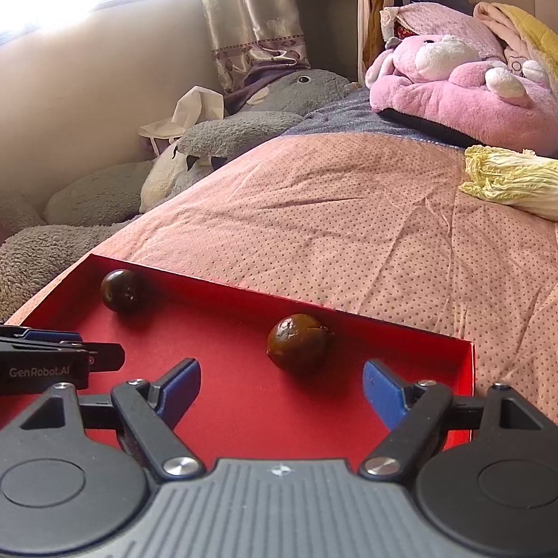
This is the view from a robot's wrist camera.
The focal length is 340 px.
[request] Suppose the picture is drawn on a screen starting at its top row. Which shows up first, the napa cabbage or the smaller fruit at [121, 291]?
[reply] the napa cabbage
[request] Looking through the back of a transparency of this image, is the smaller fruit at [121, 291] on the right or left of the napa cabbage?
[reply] right
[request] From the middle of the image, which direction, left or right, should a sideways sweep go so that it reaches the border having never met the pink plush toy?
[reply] left
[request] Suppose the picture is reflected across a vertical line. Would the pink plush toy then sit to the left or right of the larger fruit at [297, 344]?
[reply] left
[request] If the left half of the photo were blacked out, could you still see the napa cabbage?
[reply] yes
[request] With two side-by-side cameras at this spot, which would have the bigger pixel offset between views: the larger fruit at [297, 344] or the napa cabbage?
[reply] the larger fruit
